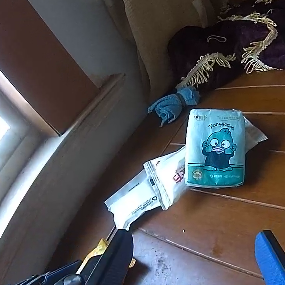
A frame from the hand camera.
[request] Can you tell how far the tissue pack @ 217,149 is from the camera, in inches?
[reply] Roughly 8.5 in.
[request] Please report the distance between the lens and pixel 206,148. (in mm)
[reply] Roughly 219 mm.
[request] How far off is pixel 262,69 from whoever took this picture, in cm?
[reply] Roughly 33.6 cm.
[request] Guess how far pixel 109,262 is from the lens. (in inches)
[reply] Roughly 3.5 in.
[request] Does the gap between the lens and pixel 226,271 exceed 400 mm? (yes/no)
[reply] No.
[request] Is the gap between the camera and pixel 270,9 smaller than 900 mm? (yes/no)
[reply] Yes.
